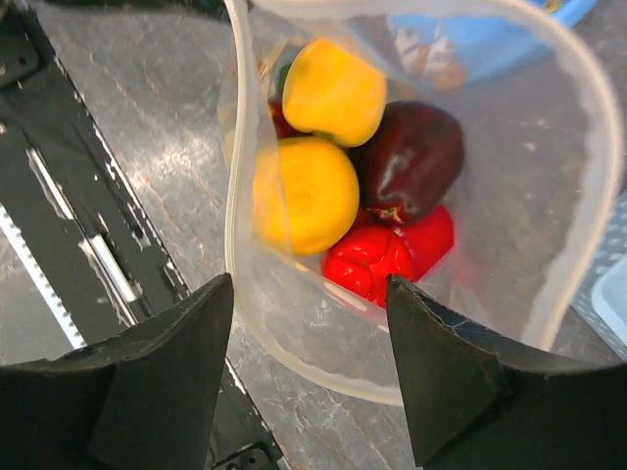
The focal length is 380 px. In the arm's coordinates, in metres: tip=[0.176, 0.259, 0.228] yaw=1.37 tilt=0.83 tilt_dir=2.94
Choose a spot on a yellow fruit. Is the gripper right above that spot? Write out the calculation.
Yellow fruit: at (334, 93)
Going straight down, the gripper lands at: (309, 254)
Error right in the picture ≈ 0.014 m
Error up in the picture ≈ 0.093 m
Picture right, in the arm's axes = (cos(yaw), sin(yaw)) = (cos(1.37), sin(1.37)) = (0.199, 0.980)
Picture up, in the arm's axes = (-sin(yaw), cos(yaw)) = (-0.980, 0.199)
Move = error right × picture right + error up × picture up = 0.014 × (0.199, 0.980) + 0.093 × (-0.980, 0.199) = (-0.088, 0.032) m
New position = tip + move = (0.176, 0.259) + (-0.088, 0.032) = (0.088, 0.291) m
Distance to move = √((-0.088)² + 0.032²) = 0.094 m
Lined up (within 0.02 m)? 0.094 ≥ 0.02, so no
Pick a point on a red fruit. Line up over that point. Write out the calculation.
Red fruit: at (427, 239)
Going straight down, the gripper lands at: (309, 254)
Error right in the picture ≈ 0.084 m
Error up in the picture ≈ 0.007 m
Picture right, in the arm's axes = (cos(yaw), sin(yaw)) = (cos(1.37), sin(1.37)) = (0.199, 0.980)
Picture up, in the arm's axes = (-sin(yaw), cos(yaw)) = (-0.980, 0.199)
Move = error right × picture right + error up × picture up = 0.084 × (0.199, 0.980) + 0.007 × (-0.980, 0.199) = (0.010, 0.084) m
New position = tip + move = (0.176, 0.259) + (0.010, 0.084) = (0.186, 0.343) m
Distance to move = √(0.010² + 0.084²) = 0.085 m
Lined up before moving (within 0.02 m)? 0.085 ≥ 0.02, so no
